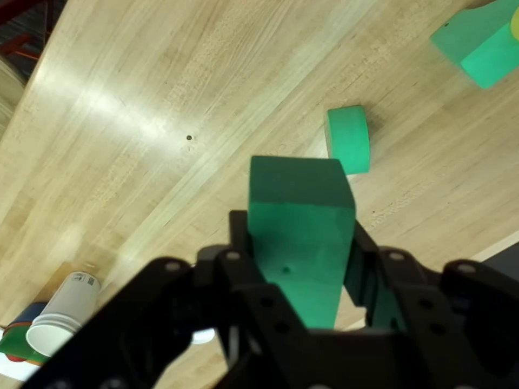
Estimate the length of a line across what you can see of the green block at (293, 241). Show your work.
Physical span ≈ 3.6 cm
Edges: (251, 240), (350, 244)
Span in pixels = √((350 − 251)² + (244 − 240)²) = 99 px
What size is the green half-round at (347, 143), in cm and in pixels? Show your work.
Physical span ≈ 7.3 cm
Edges: (344, 107), (351, 175)
Span in pixels = √((351 − 344)² + (175 − 107)²) = 68 px
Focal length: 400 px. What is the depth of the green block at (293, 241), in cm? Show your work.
Distance = focal length × physical span / span in pixels = 400 × 3.6 / 99 = 14.5 cm
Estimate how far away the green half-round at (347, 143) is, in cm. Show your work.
Distance = focal length × physical span / span in pixels = 400 × 7.3 / 68 = 42.9 cm
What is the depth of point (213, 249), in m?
0.141
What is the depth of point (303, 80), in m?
0.421
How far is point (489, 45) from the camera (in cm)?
31.1
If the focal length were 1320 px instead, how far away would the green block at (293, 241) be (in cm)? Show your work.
Distance = focal length × physical span / span in pixels = 1320 × 3.6 / 99 = 48.0 cm
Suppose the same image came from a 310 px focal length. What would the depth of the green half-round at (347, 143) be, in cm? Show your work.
Distance = focal length × physical span / span in pixels = 310 × 7.3 / 68 = 33.3 cm
